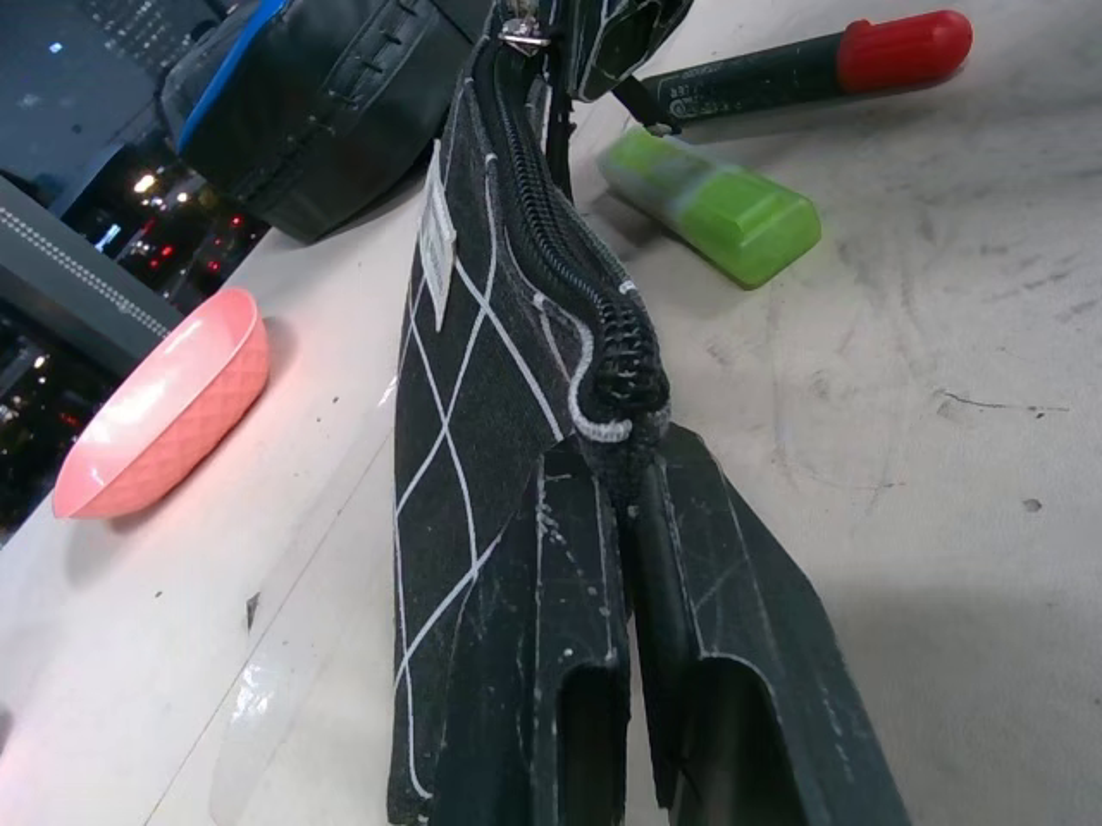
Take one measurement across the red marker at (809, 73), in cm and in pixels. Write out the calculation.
True size ≈ 1.8 cm
Endpoints: (805, 42), (814, 99)
Size in the image = sqrt((814 - 805)^2 + (99 - 42)^2) = 58 px
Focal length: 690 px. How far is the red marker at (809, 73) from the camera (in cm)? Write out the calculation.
Depth = focal length * true size / size in the image = 690 * 1.8 / 58 = 21.4 cm
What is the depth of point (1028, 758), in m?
0.087
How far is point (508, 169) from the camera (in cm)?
12.9
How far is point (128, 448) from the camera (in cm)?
39.1
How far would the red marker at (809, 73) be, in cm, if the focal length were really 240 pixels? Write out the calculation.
Depth = focal length * true size / size in the image = 240 * 1.8 / 58 = 7.4 cm
